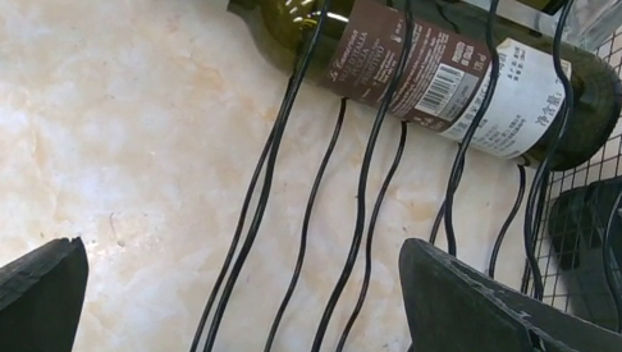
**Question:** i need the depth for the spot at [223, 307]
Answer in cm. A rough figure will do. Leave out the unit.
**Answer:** 32

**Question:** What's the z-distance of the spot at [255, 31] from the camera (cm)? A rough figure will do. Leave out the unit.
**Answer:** 31

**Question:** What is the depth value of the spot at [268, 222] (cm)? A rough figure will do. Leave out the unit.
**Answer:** 34

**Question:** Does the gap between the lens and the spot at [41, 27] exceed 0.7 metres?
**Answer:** no

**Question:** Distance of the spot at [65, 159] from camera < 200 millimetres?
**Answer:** no

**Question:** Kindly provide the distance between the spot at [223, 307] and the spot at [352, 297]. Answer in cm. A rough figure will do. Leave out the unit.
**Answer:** 8

